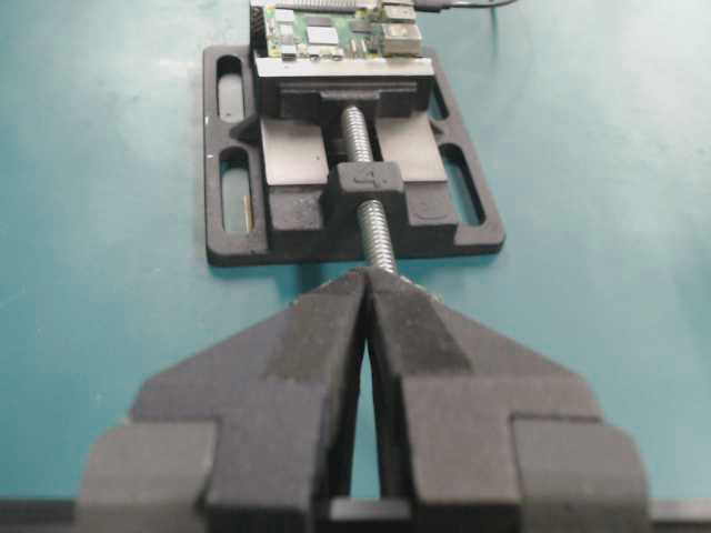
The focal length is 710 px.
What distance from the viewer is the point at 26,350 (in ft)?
1.091

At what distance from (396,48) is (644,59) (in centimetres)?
24.9

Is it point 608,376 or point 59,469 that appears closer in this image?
point 59,469

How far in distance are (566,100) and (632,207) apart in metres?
0.109

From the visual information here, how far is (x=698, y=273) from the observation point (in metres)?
0.407

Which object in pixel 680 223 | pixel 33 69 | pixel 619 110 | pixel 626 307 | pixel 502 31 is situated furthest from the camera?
pixel 502 31

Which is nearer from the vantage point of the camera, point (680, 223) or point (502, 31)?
point (680, 223)

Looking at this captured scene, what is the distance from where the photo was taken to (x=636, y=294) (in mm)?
392

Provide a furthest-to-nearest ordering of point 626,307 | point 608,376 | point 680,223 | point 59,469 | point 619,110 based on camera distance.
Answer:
point 619,110 > point 680,223 > point 626,307 > point 608,376 > point 59,469

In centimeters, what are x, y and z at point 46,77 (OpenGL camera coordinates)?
(-19.8, 12.4, -46.8)

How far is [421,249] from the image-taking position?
388 millimetres

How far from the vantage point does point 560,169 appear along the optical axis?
45.7 cm

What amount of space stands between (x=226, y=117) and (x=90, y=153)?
0.290 feet

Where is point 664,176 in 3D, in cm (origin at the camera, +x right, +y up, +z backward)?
(21.1, 5.7, -46.3)

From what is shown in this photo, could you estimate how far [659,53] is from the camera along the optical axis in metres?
0.564

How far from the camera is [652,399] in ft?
1.143

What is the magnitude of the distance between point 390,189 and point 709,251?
210mm

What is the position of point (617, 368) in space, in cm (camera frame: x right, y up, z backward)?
(13.9, -5.4, -35.8)

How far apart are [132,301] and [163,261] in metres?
0.030

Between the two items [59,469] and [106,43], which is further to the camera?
[106,43]

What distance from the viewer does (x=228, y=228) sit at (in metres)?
0.395

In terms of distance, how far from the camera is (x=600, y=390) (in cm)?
34.8

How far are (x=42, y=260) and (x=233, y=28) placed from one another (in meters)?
0.250
